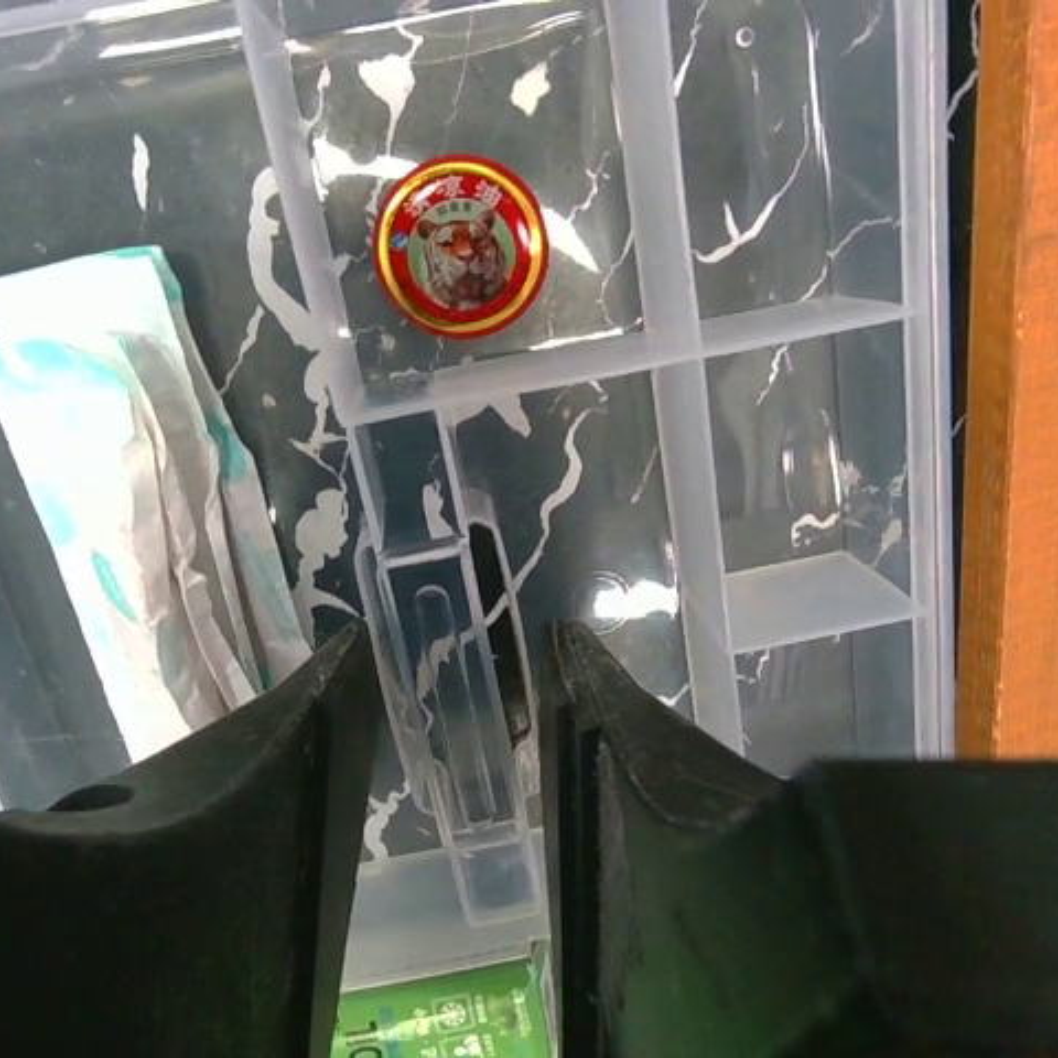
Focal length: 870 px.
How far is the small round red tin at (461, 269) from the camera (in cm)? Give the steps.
Actual span ≈ 2.5 cm
Edges: (461, 155), (461, 336)
Span in the image = 336 - 155 = 181 px
Depth = focal length · actual span / span in the image = 870 · 2.5 / 181 = 12.0 cm
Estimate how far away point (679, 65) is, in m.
0.13
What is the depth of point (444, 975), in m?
0.16
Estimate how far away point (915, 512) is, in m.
0.14
